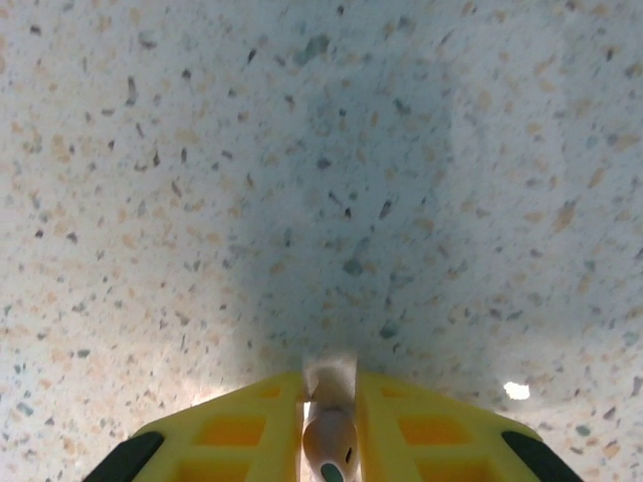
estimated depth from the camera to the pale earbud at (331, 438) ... 88 mm
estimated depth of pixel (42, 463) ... 113 mm
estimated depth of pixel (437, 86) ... 74 mm
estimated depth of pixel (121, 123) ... 83 mm
